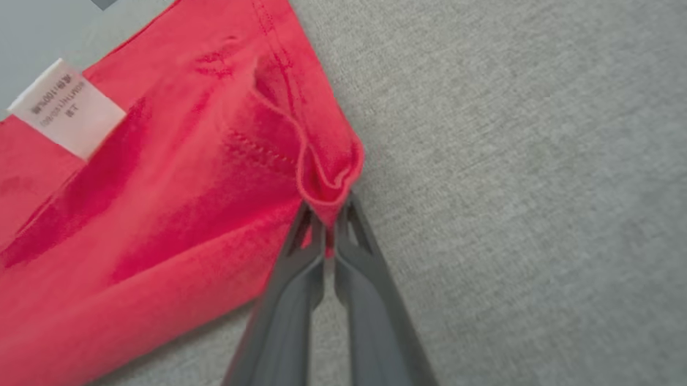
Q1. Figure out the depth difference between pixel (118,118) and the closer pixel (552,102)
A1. Approximately 4.4 centimetres

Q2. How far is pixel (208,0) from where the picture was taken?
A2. Approximately 18.9 centimetres

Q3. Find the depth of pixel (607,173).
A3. Approximately 11.0 centimetres

